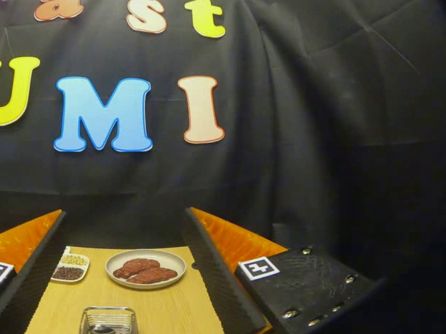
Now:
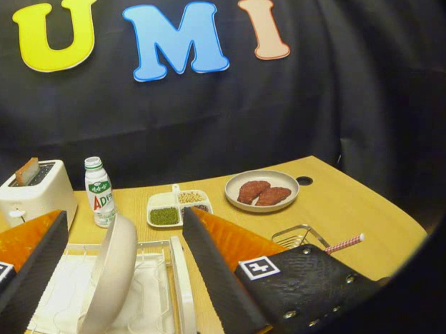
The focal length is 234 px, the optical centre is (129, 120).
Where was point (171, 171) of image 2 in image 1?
[72, 235]
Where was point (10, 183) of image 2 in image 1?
out of view
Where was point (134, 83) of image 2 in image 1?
[54, 151]
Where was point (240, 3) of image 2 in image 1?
[179, 82]
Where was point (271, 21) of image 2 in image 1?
[210, 102]
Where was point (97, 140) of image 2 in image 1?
[12, 194]
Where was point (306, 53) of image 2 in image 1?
[246, 134]
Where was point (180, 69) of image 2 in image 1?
[99, 145]
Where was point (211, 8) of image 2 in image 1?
[145, 86]
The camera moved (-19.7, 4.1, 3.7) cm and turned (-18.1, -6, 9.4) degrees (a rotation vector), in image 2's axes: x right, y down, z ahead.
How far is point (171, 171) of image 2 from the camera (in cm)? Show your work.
In image 1: (72, 235)
Lens distortion: too large to triangulate
Depth ≈ 80.5 cm
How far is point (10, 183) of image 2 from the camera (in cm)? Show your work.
In image 1: out of view, so can't triangulate
Depth ≈ 45.4 cm
